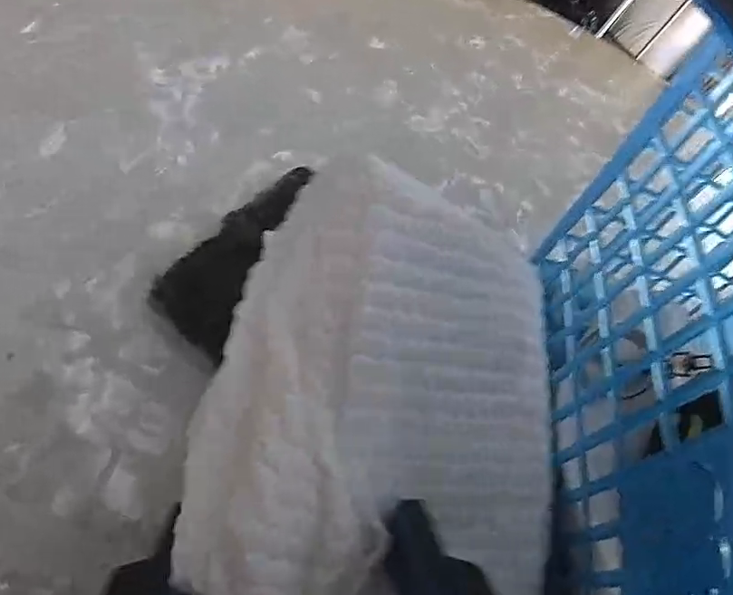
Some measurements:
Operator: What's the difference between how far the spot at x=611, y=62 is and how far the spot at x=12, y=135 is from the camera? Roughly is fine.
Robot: 195 millimetres
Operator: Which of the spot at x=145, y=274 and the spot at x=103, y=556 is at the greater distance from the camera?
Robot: The spot at x=145, y=274
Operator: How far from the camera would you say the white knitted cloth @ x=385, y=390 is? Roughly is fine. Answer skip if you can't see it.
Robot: 107 millimetres
